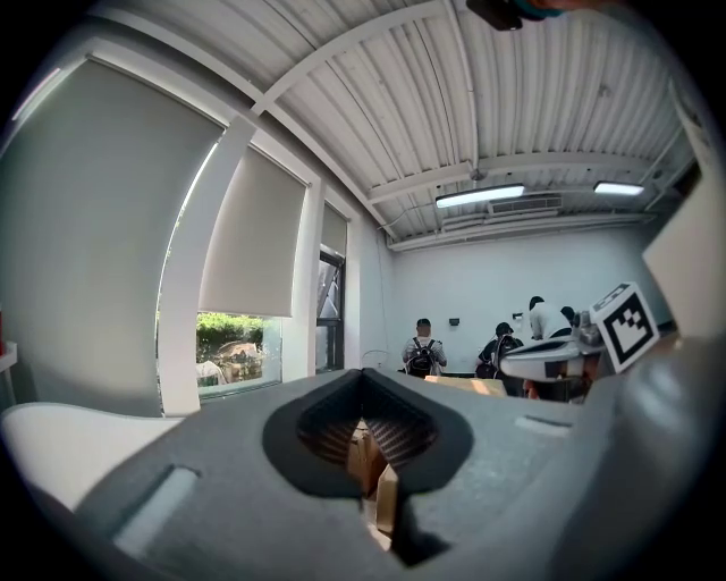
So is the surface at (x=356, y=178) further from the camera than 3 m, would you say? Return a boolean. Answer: false
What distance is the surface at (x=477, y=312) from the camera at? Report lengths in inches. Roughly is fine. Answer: 106 in
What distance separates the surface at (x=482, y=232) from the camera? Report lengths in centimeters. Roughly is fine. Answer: 248 cm
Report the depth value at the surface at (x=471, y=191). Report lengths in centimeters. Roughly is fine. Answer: 175 cm
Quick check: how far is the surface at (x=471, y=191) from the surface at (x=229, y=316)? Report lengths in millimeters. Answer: 2844 mm
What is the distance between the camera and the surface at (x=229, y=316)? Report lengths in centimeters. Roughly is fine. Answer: 114 cm
